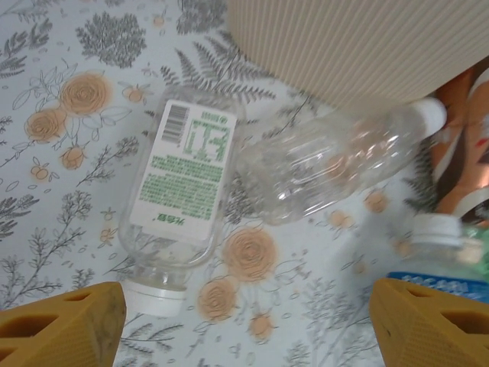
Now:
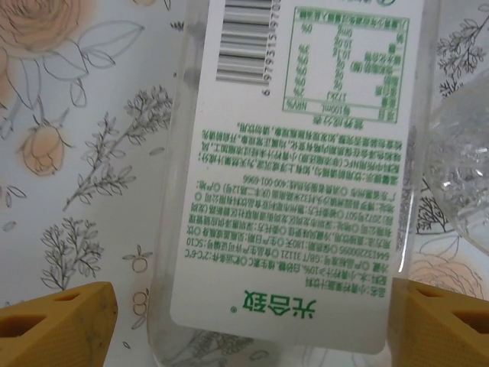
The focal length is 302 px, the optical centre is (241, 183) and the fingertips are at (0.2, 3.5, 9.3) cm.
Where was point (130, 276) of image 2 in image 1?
[102, 221]
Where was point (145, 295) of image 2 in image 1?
[108, 231]
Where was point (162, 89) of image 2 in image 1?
[135, 138]
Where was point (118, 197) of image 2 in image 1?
[104, 183]
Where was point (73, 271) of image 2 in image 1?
[74, 216]
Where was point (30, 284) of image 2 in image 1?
[51, 220]
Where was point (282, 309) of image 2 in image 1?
[171, 220]
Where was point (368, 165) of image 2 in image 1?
[210, 174]
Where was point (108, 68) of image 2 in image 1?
[112, 126]
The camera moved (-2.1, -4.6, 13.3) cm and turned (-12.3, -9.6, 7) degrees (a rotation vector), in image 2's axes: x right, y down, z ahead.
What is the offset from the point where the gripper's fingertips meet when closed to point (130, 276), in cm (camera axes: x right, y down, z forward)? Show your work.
Same point in image 1: (102, 221)
Lens distortion: small
With the camera's turn undone = (102, 221) rotated by (12.3, 9.6, -7) degrees = (162, 168)
Parallax in y = 168 − 276 = -108 px
Pixels from centre = 168 − 183 = -15 px
Depth = (focal length × move down − pixels from centre × move ahead) ÷ parallax = (302 × (-4.6) − (-15) × 13.3) ÷ (-108) = (-1389.2 − (-199.5)) ÷ (-108) = -1189.7 ÷ (-108) = 11.0 cm
Right of the camera = (x − centre x) × depth ÷ focal length = (130 − 241) × 11.0 ÷ 302 = -4.0 cm
Down from the camera = (y − centre y) × depth ÷ focal length = (276 − 183) × 11.0 ÷ 302 = 3.4 cm
From the fingertips = (right, down, depth) − fingertips = (-4.0, 3.4, 11.0) − (0.2, 3.5, 9.3) = (-4.2, -0.1, 1.7) cm
If I closed now, would that point be between the fingertips? maybe
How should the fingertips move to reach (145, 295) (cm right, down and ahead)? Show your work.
Same point in image 1: (108, 231)
Lens distortion: small
With the camera's turn undone = (108, 231) rotated by (12.3, 9.6, -7) degrees = (169, 177)
Parallax in y = 177 − 295 = -118 px
Pixels from centre = 177 − 183 = -6 px
Depth = (focal length × move down − pixels from centre × move ahead) ÷ parallax = (302 × (-4.6) − (-6) × 13.3) ÷ (-118) = (-1389.2 − (-79.8)) ÷ (-118) = -1309.4 ÷ (-118) = 11.1 cm
Right of the camera = (x − centre x) × depth ÷ focal length = (145 − 241) × 11.1 ÷ 302 = -3.5 cm
Down from the camera = (y − centre y) × depth ÷ focal length = (295 − 183) × 11.1 ÷ 302 = 4.1 cm
From the fingertips = (right, down, depth) − fingertips = (-3.5, 4.1, 11.1) − (0.2, 3.5, 9.3) = (-3.7, 0.6, 1.8) cm
If I closed now, would that point be between the fingertips? maybe
